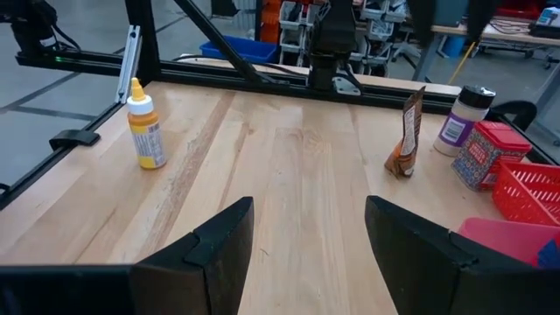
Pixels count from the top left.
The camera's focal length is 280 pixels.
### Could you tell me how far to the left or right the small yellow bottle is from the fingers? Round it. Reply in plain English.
17 centimetres to the left.

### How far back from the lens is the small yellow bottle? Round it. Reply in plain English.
Estimated at 33 centimetres.

